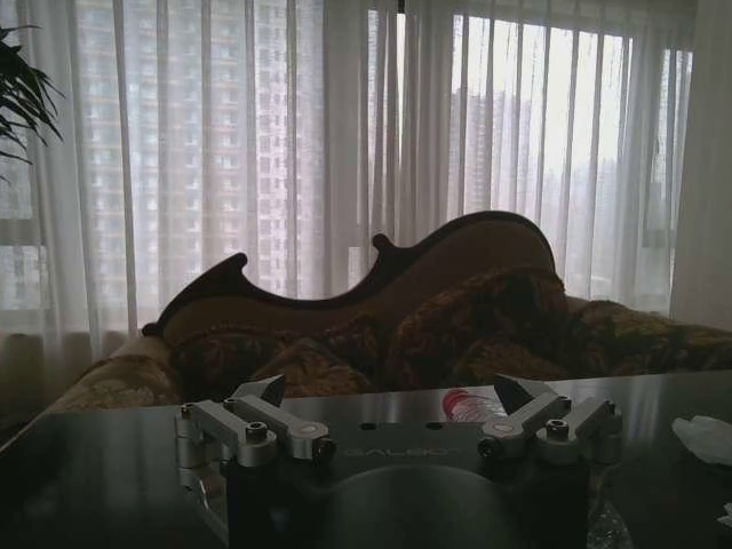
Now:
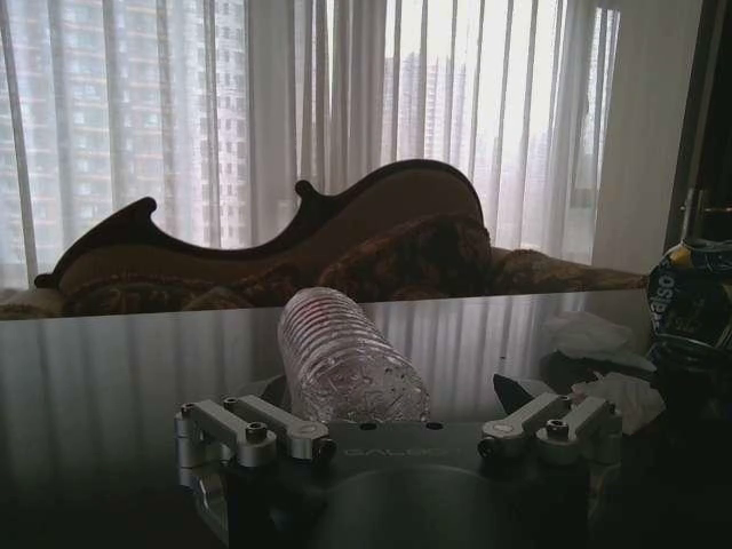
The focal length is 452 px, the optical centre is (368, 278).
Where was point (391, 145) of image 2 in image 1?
[458, 191]
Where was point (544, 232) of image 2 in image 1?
[615, 274]
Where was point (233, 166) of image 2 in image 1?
[311, 219]
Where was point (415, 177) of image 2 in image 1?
[487, 229]
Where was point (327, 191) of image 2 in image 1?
[399, 240]
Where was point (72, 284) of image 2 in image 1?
[176, 334]
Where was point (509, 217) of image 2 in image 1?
[578, 260]
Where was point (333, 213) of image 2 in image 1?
[408, 264]
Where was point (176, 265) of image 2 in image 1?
[265, 316]
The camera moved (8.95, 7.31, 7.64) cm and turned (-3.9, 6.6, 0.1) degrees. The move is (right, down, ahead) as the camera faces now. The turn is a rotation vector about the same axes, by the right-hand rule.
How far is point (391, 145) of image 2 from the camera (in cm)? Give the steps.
Same point in image 1: (458, 191)
Lens distortion: small
Corrected for the turn = (458, 191) rotated by (3.9, -6.6, -0.1) degrees = (406, 160)
Shift in x = 406 - 391 = 15 px
Pixels from centre = 406 - 368 = 38 px
Depth = (focal length * move right - pixels from centre * move ahead) / shift = (452 * 8.95 - 38 * 7.64) / 15 = (4045.4 - 290.32) / 15 = 3755.08 / 15 = 250.3 cm
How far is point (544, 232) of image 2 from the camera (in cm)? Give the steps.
Same point in image 1: (615, 274)
Lens distortion: small
Corrected for the turn = (615, 274) rotated by (3.9, -6.6, -0.1) degrees = (552, 244)
Shift in y = 244 - 232 = 12 px
Pixels from centre = 244 - 278 = -34 px
Depth = (focal length * move down - pixels from centre * move ahead) / shift = (452 * 7.31 - (-34) * 7.64) / 12 = (3304.12 - (-259.76)) / 12 = 3563.88 / 12 = 297.0 cm
